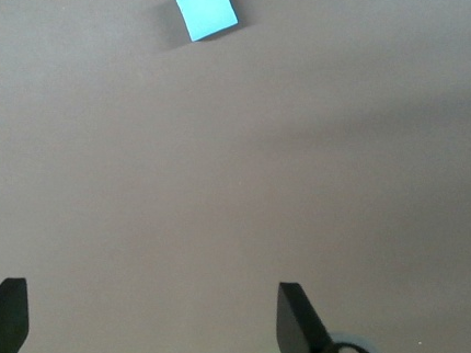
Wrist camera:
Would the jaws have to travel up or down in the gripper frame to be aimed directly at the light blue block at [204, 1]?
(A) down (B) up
(B)

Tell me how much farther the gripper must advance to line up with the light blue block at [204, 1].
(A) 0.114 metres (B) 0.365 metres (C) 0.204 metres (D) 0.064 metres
(B)

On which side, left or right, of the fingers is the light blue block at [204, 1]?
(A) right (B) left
(A)

